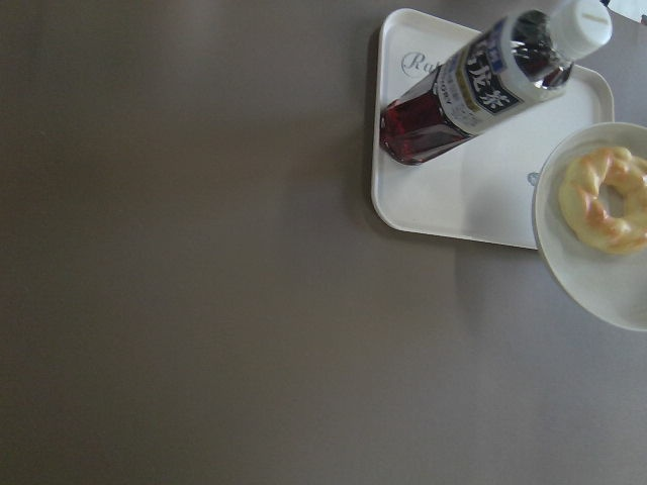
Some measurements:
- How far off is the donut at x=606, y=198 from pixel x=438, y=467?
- The distance of pixel x=438, y=467 from the donut at x=606, y=198 is about 29.0cm.
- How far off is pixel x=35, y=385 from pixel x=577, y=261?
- The distance of pixel x=577, y=261 from pixel x=35, y=385 is about 45.1cm.
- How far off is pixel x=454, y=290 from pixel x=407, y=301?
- The distance of pixel x=407, y=301 from pixel x=454, y=290 is about 5.0cm.
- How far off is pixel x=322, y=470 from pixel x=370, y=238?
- The distance of pixel x=370, y=238 from pixel x=322, y=470 is about 20.1cm.
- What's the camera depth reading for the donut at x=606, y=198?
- Seen from the camera, the donut at x=606, y=198 lies at a depth of 43.5cm.
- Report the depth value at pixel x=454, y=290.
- From the viewpoint of this photo, pixel x=454, y=290 is 44.7cm away.
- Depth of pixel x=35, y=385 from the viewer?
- Measured from the camera, pixel x=35, y=385 is 33.7cm away.
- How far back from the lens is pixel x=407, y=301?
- From the look of it, pixel x=407, y=301 is 43.2cm from the camera.
